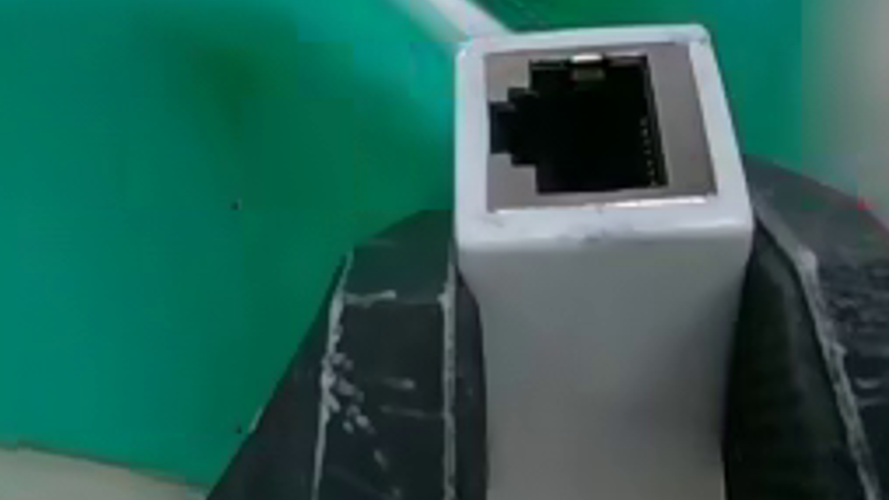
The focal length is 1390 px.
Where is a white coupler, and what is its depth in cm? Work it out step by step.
Location: (600, 260)
Edges: (479, 306), (738, 295)
Apparent size = sqrt((738 - 479)^2 + (306 - 295)^2) = 259 px
True size ≈ 1.5 cm
Depth = focal length * true size / apparent size = 1390 * 1.5 / 259 = 8.1 cm
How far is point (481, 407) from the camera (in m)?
0.07
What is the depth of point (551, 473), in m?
0.09
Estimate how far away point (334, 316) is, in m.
0.08
